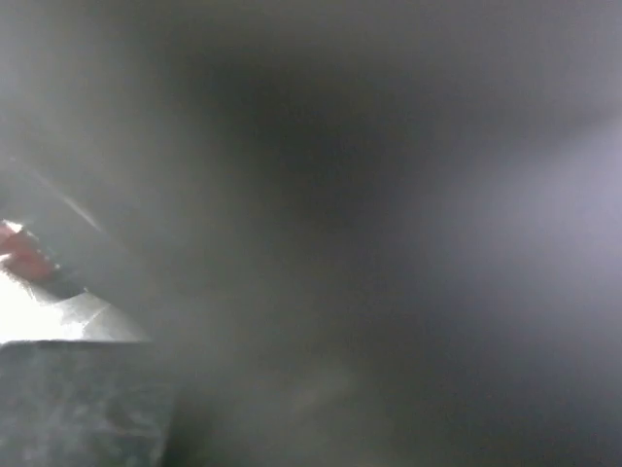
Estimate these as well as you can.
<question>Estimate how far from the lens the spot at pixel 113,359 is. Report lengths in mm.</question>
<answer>roughly 33 mm</answer>
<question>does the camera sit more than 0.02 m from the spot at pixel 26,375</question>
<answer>yes</answer>
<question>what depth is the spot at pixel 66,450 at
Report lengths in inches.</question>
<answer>roughly 1 in</answer>
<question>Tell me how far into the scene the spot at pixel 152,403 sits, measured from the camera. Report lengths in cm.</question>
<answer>roughly 3 cm</answer>
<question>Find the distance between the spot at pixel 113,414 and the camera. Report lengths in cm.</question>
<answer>roughly 3 cm</answer>
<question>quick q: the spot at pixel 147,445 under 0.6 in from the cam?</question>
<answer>no</answer>
